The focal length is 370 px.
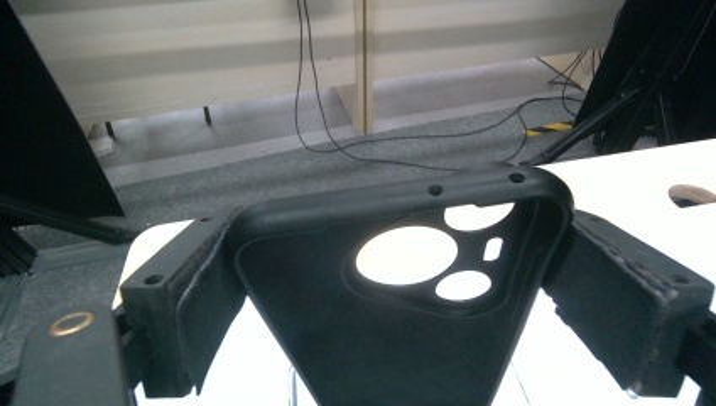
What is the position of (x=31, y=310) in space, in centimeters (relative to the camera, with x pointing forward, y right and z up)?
(107.1, -96.5, -31.6)

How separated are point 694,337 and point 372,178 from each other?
4.494 feet

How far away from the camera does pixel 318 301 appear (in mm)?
92

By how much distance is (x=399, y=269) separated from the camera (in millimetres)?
289

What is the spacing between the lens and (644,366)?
0.067 m

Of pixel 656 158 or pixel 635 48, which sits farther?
pixel 635 48

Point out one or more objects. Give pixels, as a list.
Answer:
- black phone case [397,286]

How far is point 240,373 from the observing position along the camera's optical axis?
0.239 m

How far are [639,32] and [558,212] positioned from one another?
1.404 metres

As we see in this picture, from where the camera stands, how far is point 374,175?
56.56 inches

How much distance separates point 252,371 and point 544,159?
1454 millimetres

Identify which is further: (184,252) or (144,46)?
(144,46)

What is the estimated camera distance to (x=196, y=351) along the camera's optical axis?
7.2cm

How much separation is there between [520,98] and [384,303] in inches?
76.71

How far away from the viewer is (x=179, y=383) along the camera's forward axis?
6.8 cm

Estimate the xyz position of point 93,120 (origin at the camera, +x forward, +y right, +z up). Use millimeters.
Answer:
(1241, -906, 280)

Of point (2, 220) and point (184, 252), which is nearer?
point (184, 252)

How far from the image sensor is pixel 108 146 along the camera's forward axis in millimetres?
1582
